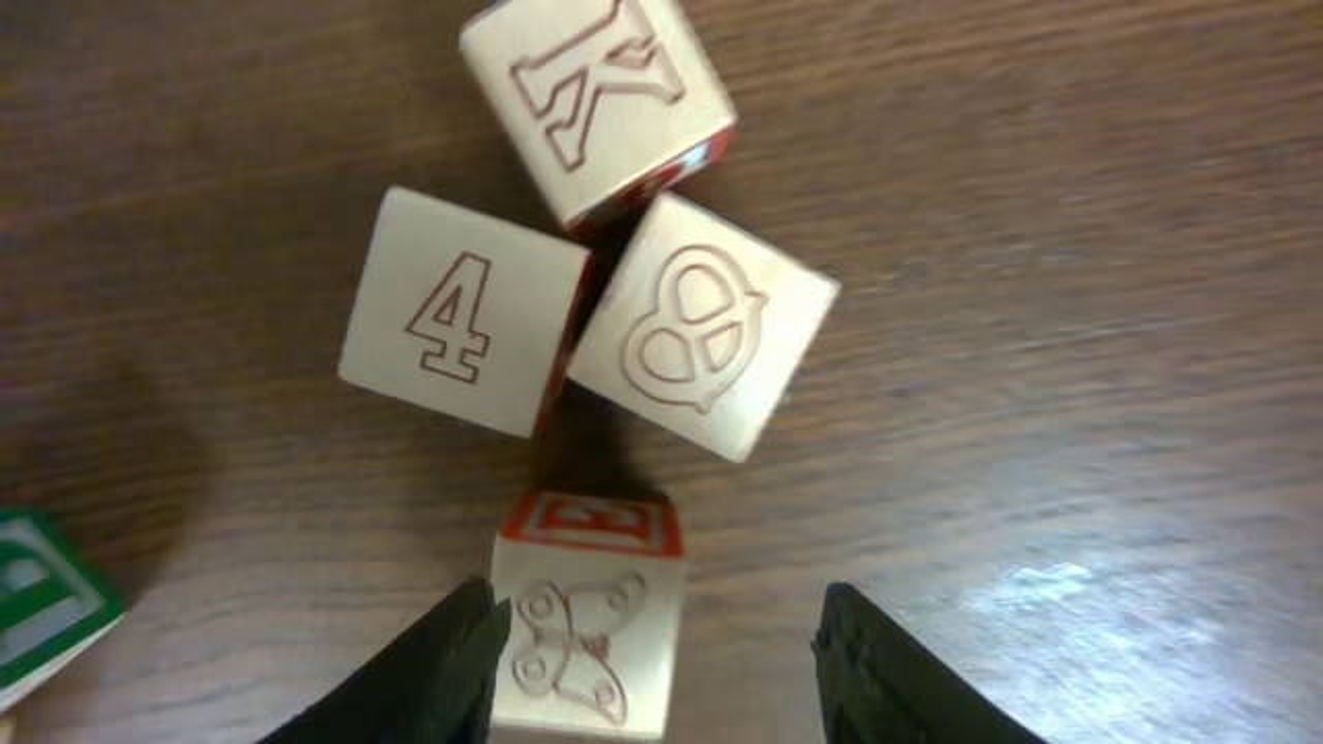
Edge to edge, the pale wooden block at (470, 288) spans 3 centimeters.
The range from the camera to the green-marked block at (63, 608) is 13 centimeters.
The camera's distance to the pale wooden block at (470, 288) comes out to 10 centimeters.
